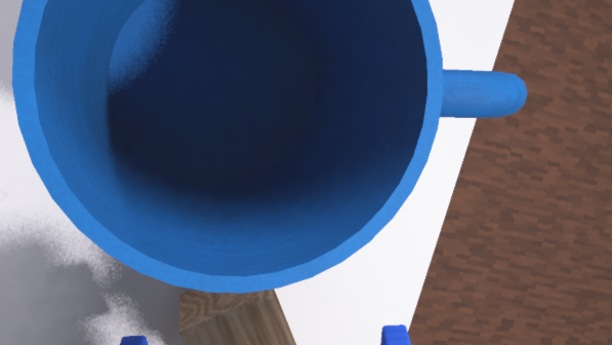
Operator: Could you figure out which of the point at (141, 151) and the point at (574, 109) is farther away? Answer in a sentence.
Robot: My answer is the point at (574, 109).
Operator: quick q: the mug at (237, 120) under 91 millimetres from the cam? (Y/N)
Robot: N
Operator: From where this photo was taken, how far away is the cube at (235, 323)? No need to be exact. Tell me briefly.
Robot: Close to 149 millimetres.
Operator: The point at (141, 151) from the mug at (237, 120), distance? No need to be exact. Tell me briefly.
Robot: Estimated: 31 millimetres.
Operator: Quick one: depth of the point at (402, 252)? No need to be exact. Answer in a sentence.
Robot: The camera is 190 millimetres from the point at (402, 252).
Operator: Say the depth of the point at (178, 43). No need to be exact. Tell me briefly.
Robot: Close to 157 millimetres.
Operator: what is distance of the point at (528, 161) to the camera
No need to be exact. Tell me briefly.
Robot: Close to 1067 millimetres.
